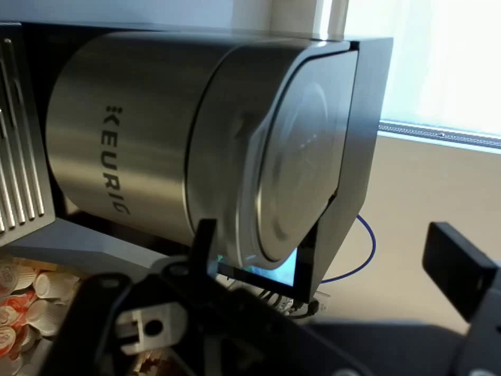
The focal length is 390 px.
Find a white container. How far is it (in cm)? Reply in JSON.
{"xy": [45, 316], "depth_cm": 41.6}
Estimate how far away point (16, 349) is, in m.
0.41
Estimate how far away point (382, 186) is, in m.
0.87
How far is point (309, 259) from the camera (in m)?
0.30
